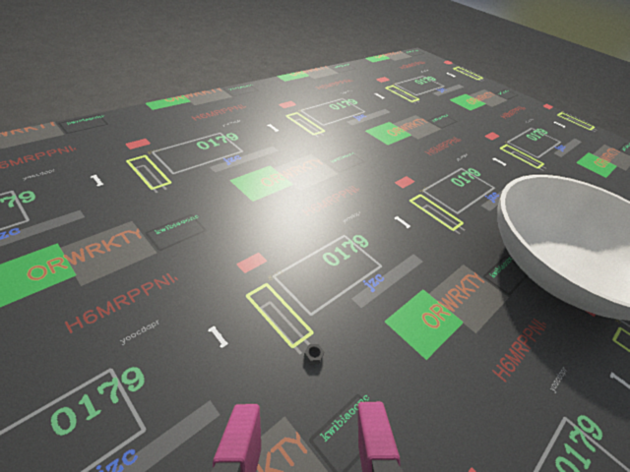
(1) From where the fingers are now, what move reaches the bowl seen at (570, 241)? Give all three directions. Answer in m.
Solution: right 0.213 meters, up 0.041 meters, forward 0.191 meters
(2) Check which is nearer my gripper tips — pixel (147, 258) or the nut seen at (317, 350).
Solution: the nut seen at (317, 350)
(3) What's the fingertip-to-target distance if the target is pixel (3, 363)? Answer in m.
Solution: roughly 0.162 meters
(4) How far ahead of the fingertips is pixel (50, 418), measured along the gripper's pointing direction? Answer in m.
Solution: roughly 0.037 meters
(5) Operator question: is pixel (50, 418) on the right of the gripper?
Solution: no
